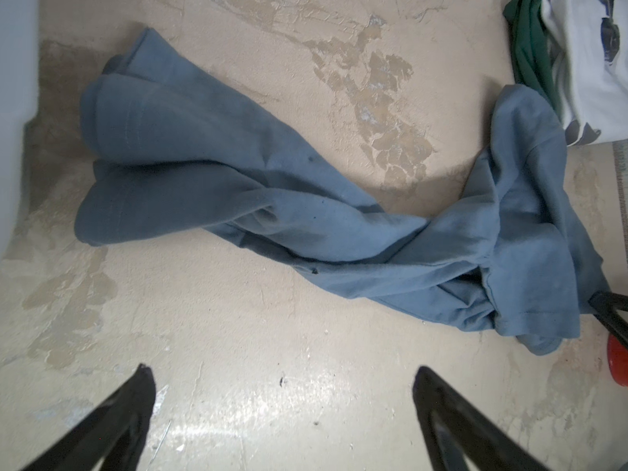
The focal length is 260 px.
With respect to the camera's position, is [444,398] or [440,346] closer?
[444,398]

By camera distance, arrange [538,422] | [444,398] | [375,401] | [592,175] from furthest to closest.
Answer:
[592,175] > [538,422] > [375,401] > [444,398]

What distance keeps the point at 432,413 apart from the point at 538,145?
1.198ft

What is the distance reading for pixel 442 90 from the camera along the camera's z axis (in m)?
0.328

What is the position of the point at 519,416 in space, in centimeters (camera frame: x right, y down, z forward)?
(24.5, 20.3, 35.4)

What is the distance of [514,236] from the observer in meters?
0.286

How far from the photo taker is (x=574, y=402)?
0.410 metres

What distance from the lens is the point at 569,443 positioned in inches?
15.66

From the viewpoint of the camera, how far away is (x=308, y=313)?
0.230m

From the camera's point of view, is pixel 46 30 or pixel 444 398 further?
pixel 46 30

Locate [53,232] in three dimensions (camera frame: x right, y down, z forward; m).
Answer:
(-0.165, -0.001, 0.149)

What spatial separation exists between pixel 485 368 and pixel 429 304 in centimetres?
12.6

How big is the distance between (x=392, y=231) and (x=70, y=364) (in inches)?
9.02

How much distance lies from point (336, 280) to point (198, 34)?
20.9 cm

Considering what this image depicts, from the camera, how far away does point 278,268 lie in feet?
0.718

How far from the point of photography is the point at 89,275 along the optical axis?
157mm

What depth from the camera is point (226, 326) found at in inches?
7.76

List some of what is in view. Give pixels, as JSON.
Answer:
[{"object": "shirt", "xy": [289, 204]}]
